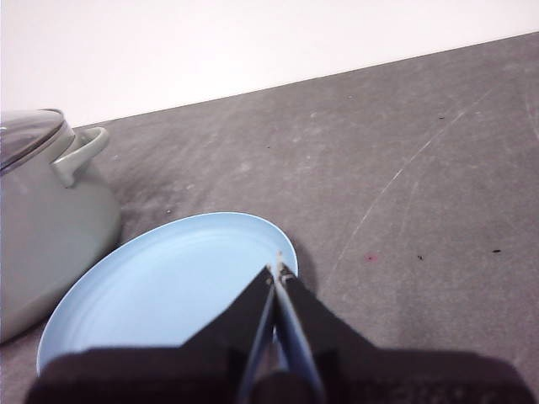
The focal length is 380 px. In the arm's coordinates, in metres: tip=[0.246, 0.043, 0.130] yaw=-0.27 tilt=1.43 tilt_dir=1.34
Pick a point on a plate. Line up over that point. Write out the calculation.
Plate: at (169, 281)
Going straight down, the gripper lands: below the picture
Offset right in the picture ≈ -0.119 m
Offset up in the picture ≈ 0.151 m
Picture right, in the arm's axes = (cos(yaw), sin(yaw)) = (cos(-0.27), sin(-0.27)) = (0.964, -0.267)
Picture up, in the arm's axes = (-sin(yaw), cos(yaw)) = (0.267, 0.964)
Move = offset right × picture right + offset up × picture up = -0.119 × (0.964, -0.267) + 0.151 × (0.267, 0.964) = (-0.074, 0.177) m
New position = tip + move = (0.246, 0.043) + (-0.074, 0.177) = (0.172, 0.220) m
Distance to move = √((-0.074)² + 0.177²) = 0.192 m
Lined up before moving (within 0.02 m)? 0.192 ≥ 0.02, so no
